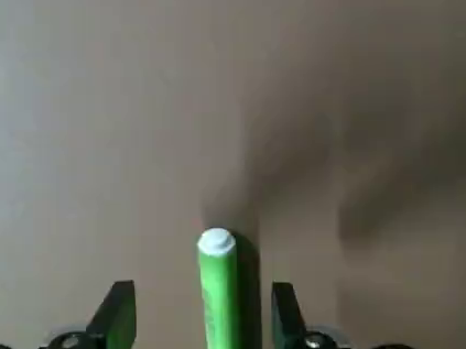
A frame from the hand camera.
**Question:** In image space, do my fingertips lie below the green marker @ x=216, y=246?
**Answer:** yes

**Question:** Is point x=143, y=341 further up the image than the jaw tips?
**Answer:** no

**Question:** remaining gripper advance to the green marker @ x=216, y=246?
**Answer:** 1.5 centimeters

